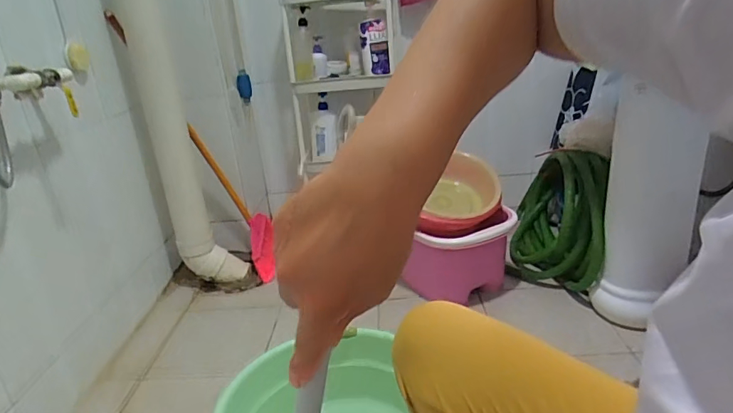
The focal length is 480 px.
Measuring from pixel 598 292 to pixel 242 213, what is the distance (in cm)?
112.3

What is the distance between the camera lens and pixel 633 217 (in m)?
1.16

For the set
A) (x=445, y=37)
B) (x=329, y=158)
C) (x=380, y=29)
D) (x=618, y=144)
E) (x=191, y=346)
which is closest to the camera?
(x=445, y=37)

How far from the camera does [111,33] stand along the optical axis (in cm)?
129.0

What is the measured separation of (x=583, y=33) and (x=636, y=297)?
105.9 cm

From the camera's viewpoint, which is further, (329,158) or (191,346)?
(329,158)

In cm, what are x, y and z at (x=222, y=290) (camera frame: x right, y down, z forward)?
(-44.5, 26.0, 147.0)

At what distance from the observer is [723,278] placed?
8.51 inches

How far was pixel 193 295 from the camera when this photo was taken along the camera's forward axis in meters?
1.47

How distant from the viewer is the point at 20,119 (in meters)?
0.99

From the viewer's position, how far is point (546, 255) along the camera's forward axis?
134.4 cm

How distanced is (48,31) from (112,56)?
20.6cm

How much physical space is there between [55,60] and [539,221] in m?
1.48

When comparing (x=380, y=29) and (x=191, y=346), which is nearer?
(x=191, y=346)

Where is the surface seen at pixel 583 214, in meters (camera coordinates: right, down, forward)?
(0.586, 0.022, 1.300)

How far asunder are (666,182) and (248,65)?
4.109ft

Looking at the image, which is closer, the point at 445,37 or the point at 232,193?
the point at 445,37

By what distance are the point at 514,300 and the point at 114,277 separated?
108.6 cm

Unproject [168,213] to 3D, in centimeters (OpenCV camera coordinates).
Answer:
(-64.0, 2.2, 153.3)

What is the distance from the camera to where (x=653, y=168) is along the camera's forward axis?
111.2 centimetres

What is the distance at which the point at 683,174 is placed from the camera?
3.639ft

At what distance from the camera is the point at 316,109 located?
61.26 inches

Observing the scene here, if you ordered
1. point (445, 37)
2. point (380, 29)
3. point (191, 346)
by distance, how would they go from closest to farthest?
point (445, 37) < point (191, 346) < point (380, 29)
